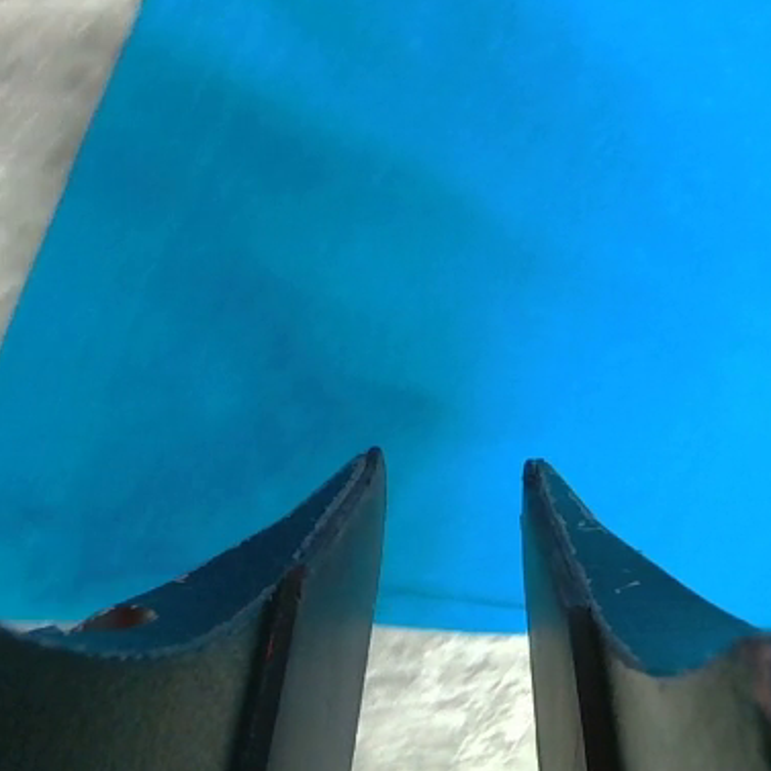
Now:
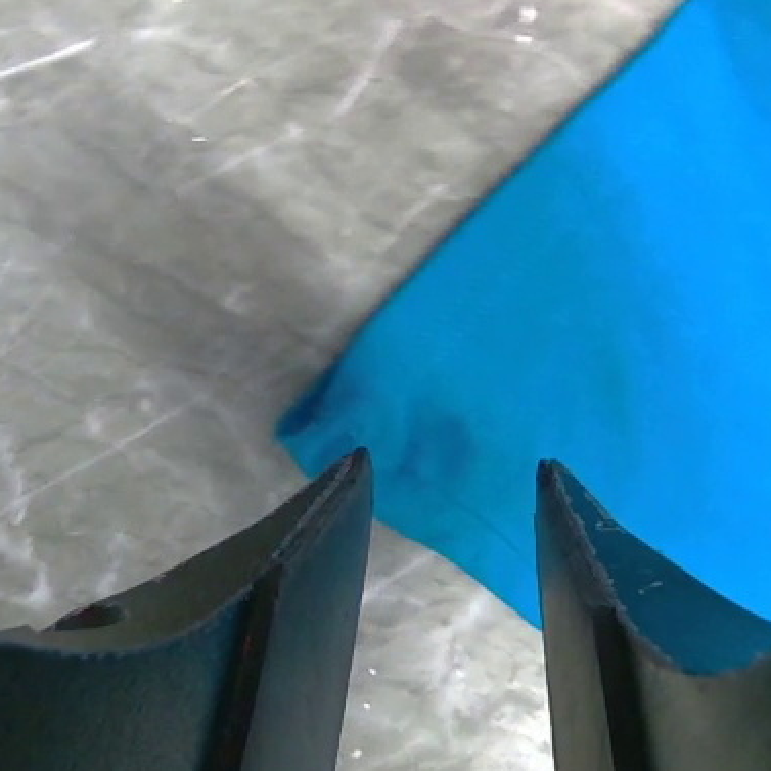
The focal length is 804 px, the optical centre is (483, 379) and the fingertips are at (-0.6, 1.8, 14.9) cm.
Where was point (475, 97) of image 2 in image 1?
out of view
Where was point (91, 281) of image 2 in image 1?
out of view
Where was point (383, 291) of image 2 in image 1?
out of view
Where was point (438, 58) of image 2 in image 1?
out of view
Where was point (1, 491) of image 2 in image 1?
out of view
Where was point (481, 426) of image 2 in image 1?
[155, 504]
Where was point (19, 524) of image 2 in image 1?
out of view
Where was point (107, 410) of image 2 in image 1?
out of view
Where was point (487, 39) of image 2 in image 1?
out of view
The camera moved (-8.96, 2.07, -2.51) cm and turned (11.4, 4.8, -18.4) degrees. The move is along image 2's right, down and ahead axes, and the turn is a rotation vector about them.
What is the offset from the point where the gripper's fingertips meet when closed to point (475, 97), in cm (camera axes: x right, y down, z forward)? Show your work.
In image 1: out of view, so can't triangulate
Depth: about 15.9 cm
Right of the camera = (x - centre x) * depth / focal length = (475 - 483) * 15.9 / 804 = -0.2 cm
Down from the camera = (y - centre y) * depth / focal length = (97 - 379) * 15.9 / 804 = -5.6 cm
Offset = (right, down, depth) - fingertips = (-0.2, -5.6, 15.9) - (-0.6, 1.8, 14.9) = (0.4, -7.4, 1.0) cm
Would closing now pinch that exact spot? no
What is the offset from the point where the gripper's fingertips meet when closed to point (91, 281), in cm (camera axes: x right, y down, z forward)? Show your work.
In image 1: out of view, so can't triangulate
Depth: about 13.9 cm
Right of the camera = (x - centre x) * depth / focal length = (91 - 483) * 13.9 / 804 = -6.8 cm
Down from the camera = (y - centre y) * depth / focal length = (281 - 379) * 13.9 / 804 = -1.7 cm
Offset = (right, down, depth) - fingertips = (-6.8, -1.7, 13.9) - (-0.6, 1.8, 14.9) = (-6.2, -3.5, -1.0) cm
Would closing now pinch that exact spot? no
